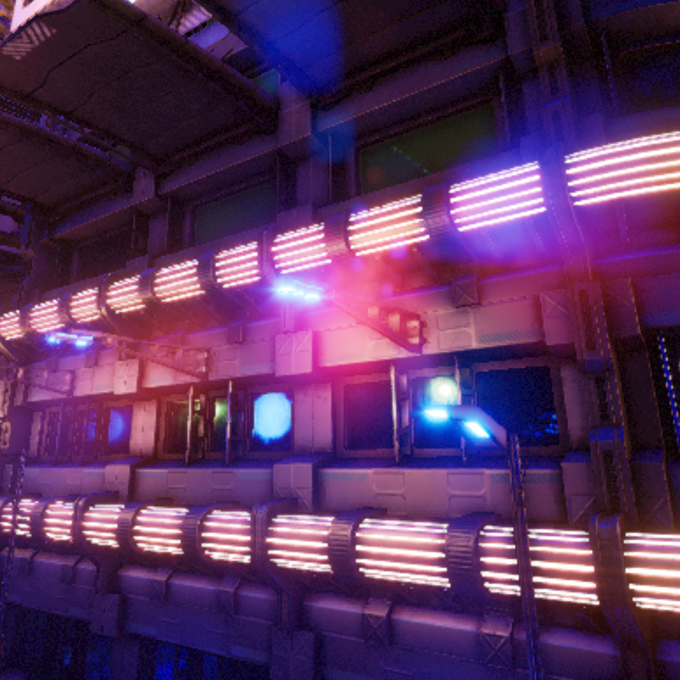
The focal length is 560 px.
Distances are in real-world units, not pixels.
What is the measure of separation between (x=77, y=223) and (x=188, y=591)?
10.2m

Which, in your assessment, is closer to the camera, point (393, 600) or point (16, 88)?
point (393, 600)

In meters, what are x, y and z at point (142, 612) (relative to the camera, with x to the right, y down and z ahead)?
(-3.78, 5.17, 12.13)

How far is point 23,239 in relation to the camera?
681 inches

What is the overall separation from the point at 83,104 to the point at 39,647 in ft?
42.4

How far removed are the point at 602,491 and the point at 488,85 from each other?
21.8ft

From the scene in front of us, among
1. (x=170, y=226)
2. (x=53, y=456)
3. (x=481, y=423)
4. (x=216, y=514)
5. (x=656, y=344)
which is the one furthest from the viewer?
(x=53, y=456)

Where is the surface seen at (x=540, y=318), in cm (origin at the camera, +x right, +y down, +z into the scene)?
(286, -34, 782)

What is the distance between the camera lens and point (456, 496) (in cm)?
836

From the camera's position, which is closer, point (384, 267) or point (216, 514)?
point (384, 267)

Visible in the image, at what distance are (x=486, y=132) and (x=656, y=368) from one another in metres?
4.80

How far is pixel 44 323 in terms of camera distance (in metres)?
14.6

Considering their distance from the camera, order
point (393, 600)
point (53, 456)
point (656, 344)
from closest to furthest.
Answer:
1. point (656, 344)
2. point (393, 600)
3. point (53, 456)

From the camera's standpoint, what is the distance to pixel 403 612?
8.76 metres

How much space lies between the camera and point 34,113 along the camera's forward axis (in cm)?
5995

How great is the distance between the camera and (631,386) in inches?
292

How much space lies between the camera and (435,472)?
28.2 ft

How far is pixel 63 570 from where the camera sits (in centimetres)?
1373

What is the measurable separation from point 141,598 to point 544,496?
8.54m

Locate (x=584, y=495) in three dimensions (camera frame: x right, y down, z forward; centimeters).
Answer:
(308, 189, 718)

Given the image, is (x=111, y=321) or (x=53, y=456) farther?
(x=53, y=456)

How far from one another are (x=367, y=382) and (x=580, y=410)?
3752mm

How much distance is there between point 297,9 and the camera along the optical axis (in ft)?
28.4
